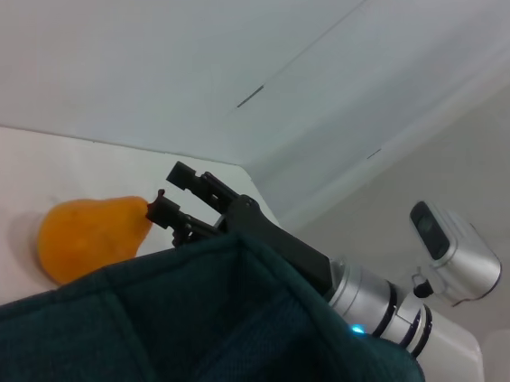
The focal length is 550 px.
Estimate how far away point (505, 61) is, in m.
1.212
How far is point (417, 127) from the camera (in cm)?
133.9
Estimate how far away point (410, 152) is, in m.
1.552
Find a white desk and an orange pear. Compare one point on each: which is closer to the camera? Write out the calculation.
White desk: pixel (17, 165), depth ≈ 45.3 cm
Orange pear: pixel (89, 235), depth ≈ 38.7 cm
Compare the depths: 38.7 < 45.3
Closer to the camera: orange pear
